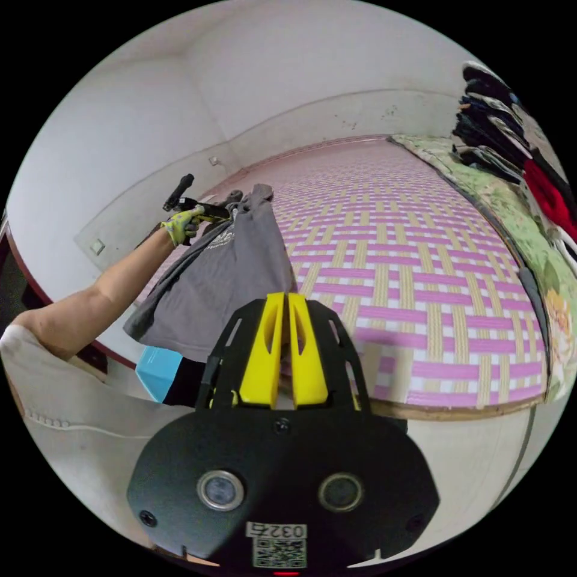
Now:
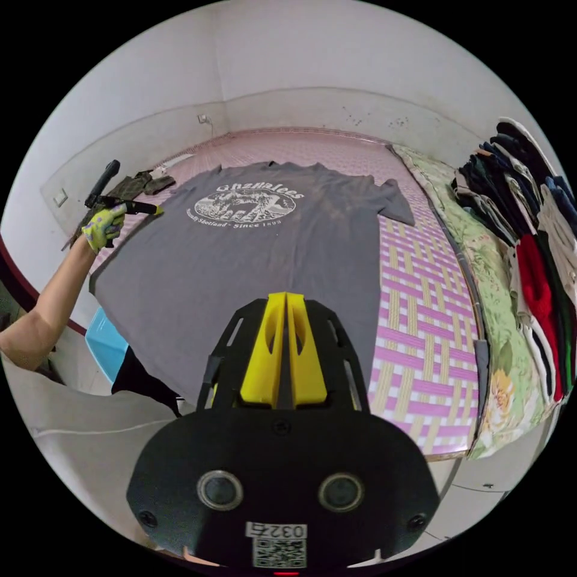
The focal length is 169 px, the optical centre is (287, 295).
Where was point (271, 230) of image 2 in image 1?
moved
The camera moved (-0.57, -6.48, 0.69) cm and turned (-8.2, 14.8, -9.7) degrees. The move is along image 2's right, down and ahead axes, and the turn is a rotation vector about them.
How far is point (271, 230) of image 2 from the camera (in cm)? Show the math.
Same point in image 1: it moved, so can't triangulate
Depth ≈ 27.4 cm
